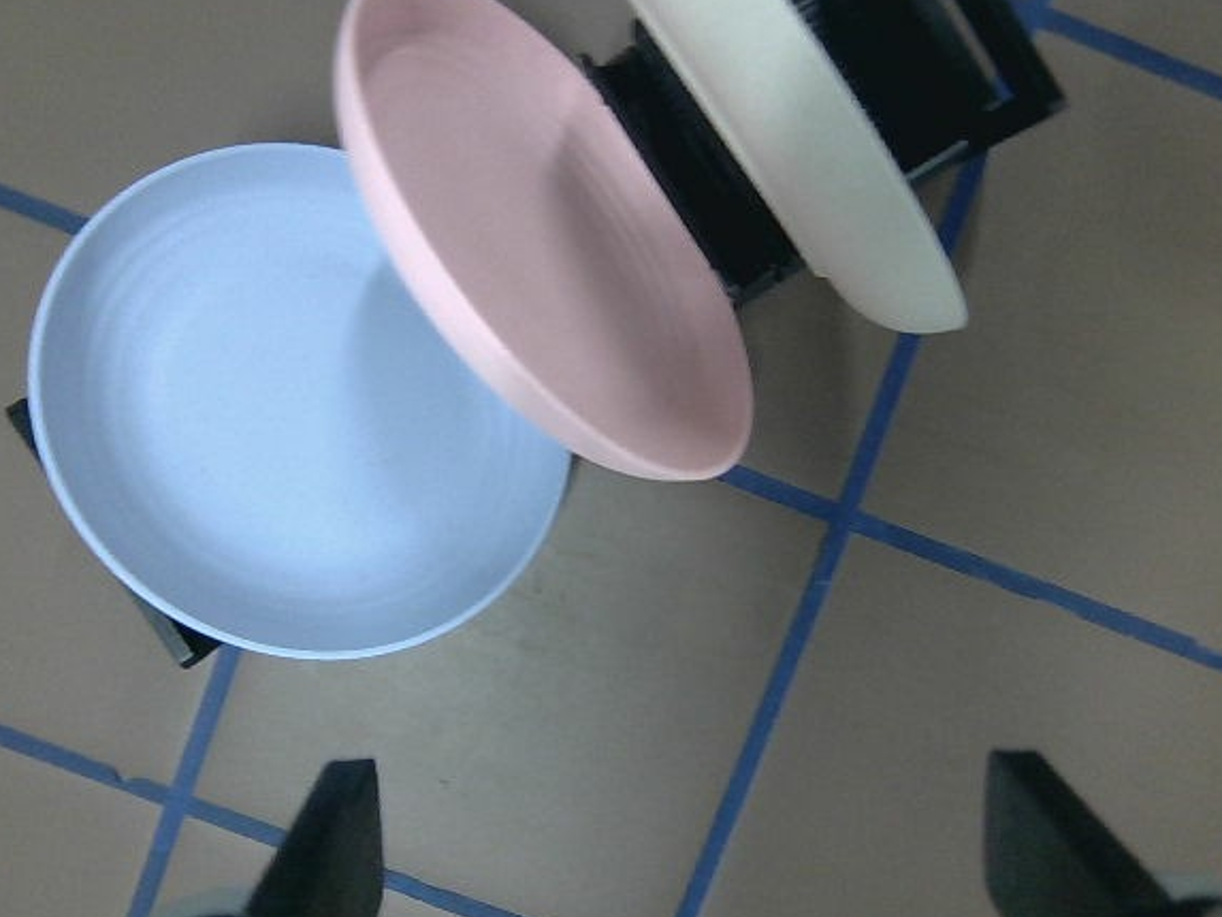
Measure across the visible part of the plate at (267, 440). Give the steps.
True size ~ 20.5 cm
Edges: (108, 206), (430, 636)
Apparent size = sqrt((430 - 108)**2 + (636 - 206)**2) = 537 px
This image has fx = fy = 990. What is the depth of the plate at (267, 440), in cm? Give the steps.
Distance = focal length * true size / apparent size = 990 * 20.5 / 537 = 37.8 cm
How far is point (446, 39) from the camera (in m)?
0.344
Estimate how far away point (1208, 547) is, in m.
0.440
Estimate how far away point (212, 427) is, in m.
0.411
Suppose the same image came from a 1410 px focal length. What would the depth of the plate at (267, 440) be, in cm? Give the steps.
Distance = focal length * true size / apparent size = 1410 * 20.5 / 537 = 53.8 cm
